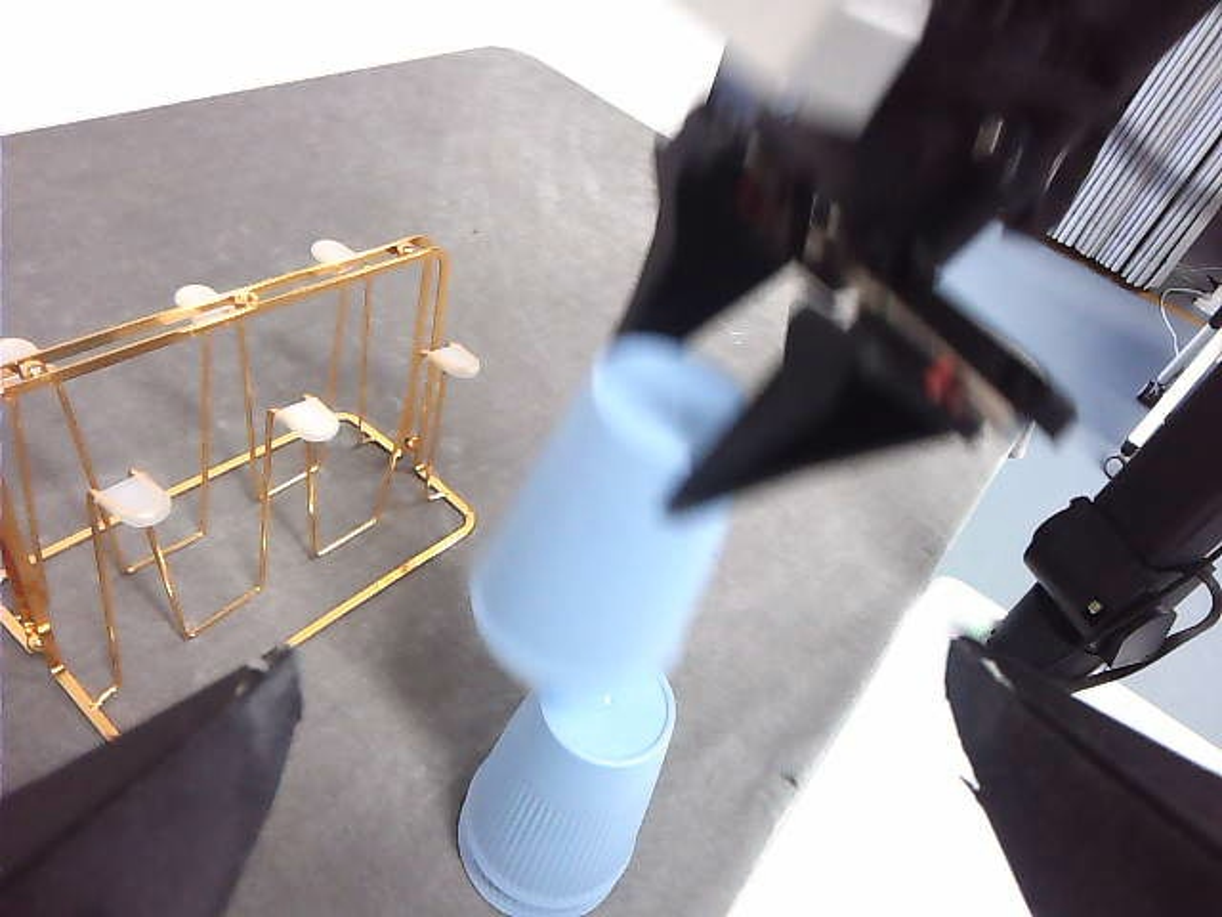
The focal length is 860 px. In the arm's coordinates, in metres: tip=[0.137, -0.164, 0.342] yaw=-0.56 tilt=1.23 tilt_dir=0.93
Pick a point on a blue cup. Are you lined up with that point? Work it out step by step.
Blue cup: pixel (587, 581)
Where the gripper would land if lowered vertically: below the image
Offset right in the image ~ 0.009 m
Offset up in the image ~ 0.106 m
Image right, in the arm's axes = (cos(yaw), sin(yaw)) = (cos(-0.56), sin(-0.56)) = (0.847, -0.531)
Image up, in the arm's axes = (-sin(yaw), cos(yaw)) = (0.531, 0.847)
Move = offset right * image right + offset up * image up = 0.009 * (0.847, -0.531) + 0.106 * (0.531, 0.847) = (0.064, 0.085) m
Target = tip + move = (0.137, -0.164) + (0.064, 0.085) = (0.201, -0.079) m
Distance to move = sqrt(0.064**2 + 0.085**2) = 0.106 m
Lined up (within 0.02 m)? 0.106 >= 0.02, so no
